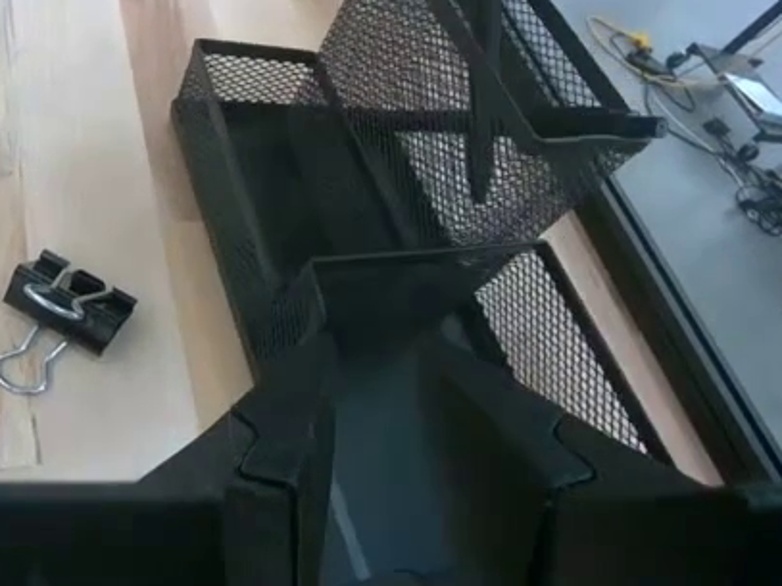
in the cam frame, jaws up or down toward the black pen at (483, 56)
Up
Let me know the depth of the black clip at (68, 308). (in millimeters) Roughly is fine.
177 millimeters
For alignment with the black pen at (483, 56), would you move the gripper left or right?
Right
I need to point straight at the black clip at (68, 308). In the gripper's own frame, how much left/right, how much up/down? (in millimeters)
Left 81 millimeters, down 23 millimeters
